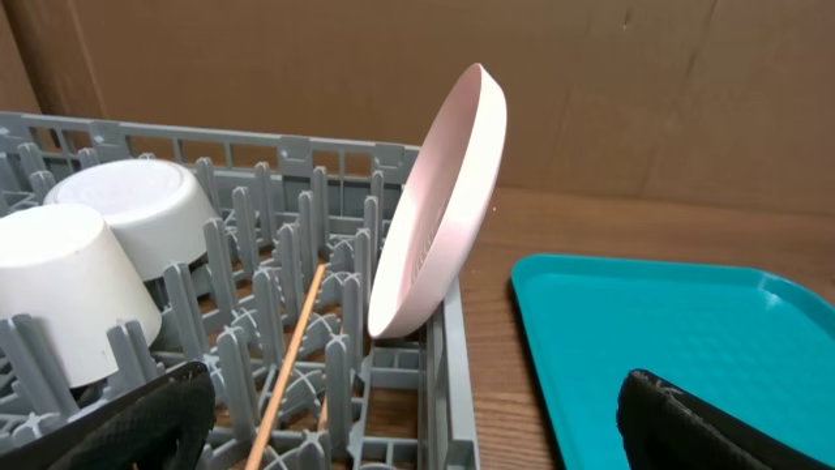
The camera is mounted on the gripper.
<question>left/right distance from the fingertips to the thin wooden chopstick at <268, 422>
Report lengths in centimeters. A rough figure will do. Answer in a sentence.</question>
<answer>I need to move sideways to line up with the thin wooden chopstick at <268, 422>, and the move is 8 cm to the left.</answer>
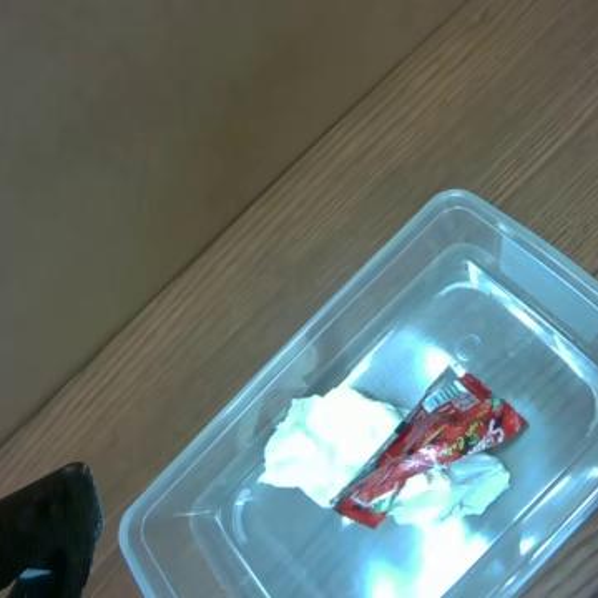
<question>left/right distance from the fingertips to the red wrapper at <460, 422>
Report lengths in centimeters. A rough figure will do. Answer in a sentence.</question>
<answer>I need to move sideways to line up with the red wrapper at <460, 422>, and the move is 7 cm to the right.</answer>
